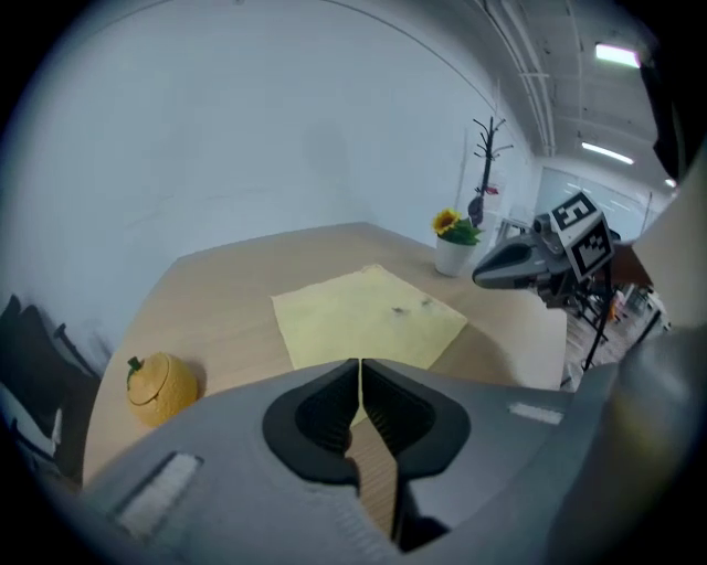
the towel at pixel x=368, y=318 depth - 0.285 metres
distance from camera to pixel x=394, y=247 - 0.597 metres
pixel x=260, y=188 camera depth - 0.614 metres
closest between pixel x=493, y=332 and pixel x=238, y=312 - Pixel x=493, y=332
